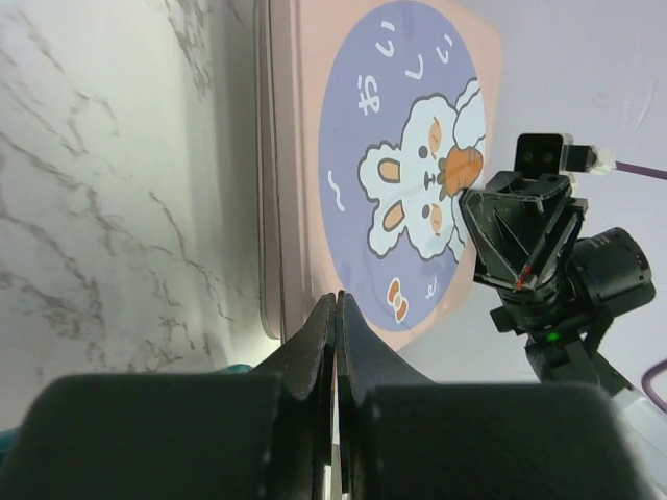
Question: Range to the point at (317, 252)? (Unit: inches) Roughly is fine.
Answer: 6 inches

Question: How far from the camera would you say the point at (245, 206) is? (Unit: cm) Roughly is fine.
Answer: 19 centimetres

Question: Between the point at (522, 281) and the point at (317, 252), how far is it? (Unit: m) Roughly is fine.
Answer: 0.20 metres

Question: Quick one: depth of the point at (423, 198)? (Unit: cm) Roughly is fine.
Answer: 22 centimetres

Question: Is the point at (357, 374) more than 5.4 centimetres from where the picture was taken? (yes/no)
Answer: yes

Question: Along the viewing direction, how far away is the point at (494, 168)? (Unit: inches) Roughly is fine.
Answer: 21 inches

